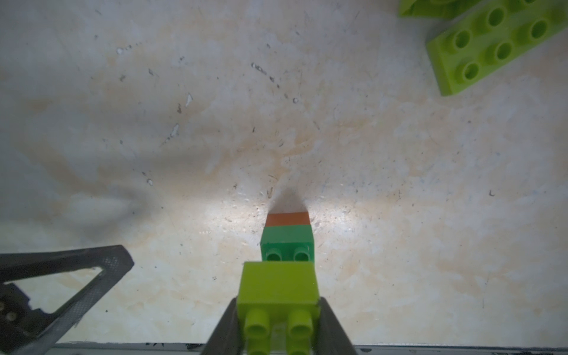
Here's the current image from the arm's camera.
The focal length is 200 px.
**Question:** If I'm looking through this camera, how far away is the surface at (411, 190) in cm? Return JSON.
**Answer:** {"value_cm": 14.2}

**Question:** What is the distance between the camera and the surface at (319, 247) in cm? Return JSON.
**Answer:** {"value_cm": 16.0}

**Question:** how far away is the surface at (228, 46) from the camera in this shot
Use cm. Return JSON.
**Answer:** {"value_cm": 12.2}

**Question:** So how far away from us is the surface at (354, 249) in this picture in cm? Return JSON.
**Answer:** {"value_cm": 15.9}

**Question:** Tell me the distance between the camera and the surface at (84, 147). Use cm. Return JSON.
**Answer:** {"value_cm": 14.6}

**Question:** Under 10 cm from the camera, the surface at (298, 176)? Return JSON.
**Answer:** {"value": false}

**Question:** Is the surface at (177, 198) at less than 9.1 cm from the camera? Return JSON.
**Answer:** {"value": false}

